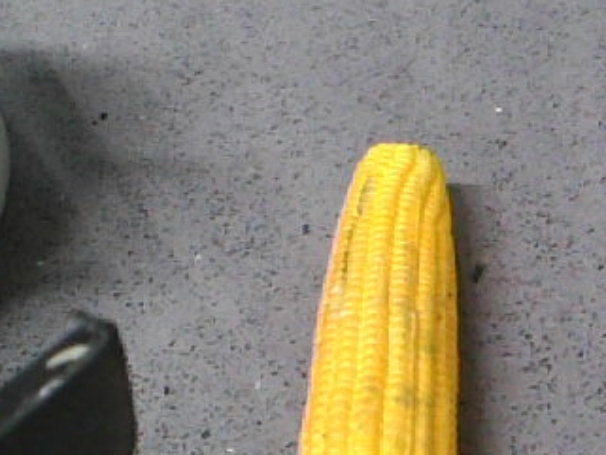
1. Could you estimate how far the bright yellow corn cob at (378, 435) is from the camera, in m?
About 0.277 m.
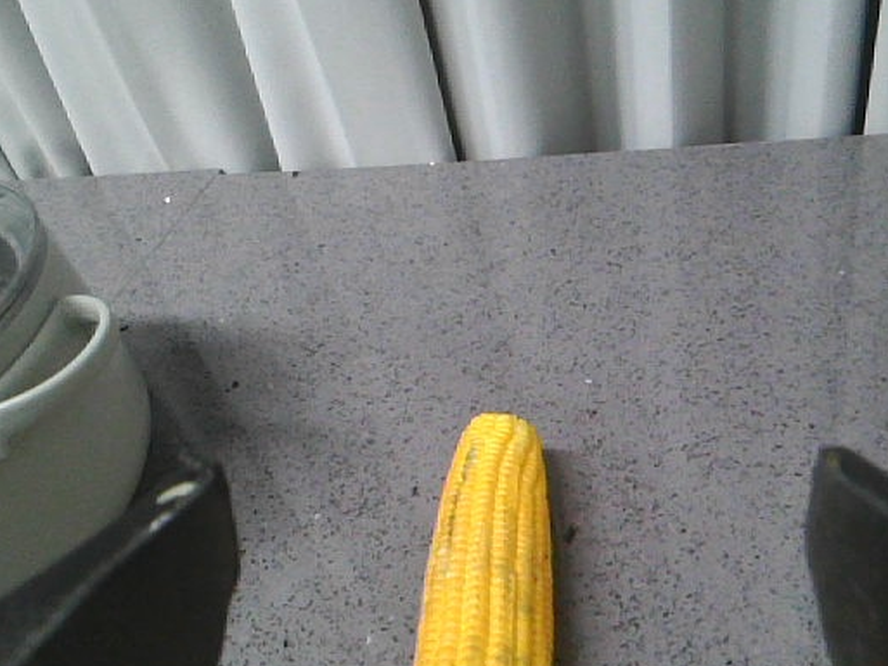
2. Could you estimate how far the bright yellow corn cob at (487, 620) is from the camera, in m?
About 0.297 m.
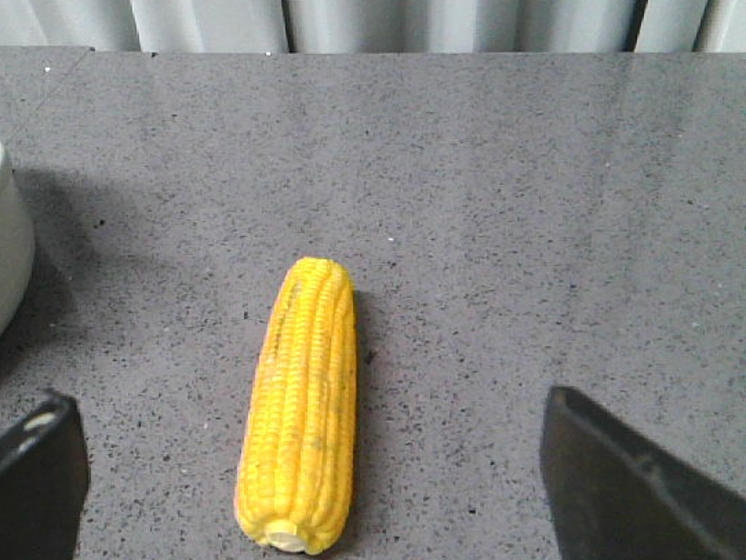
3. Could you estimate how far the bright yellow corn cob at (297, 458) is from the camera, in m?
About 0.279 m.
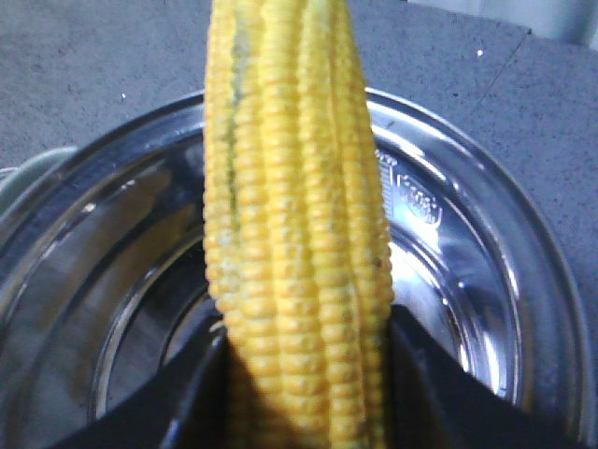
4. Could you estimate how far the bright yellow corn cob at (295, 243) is from the camera, in m?
About 0.091 m.
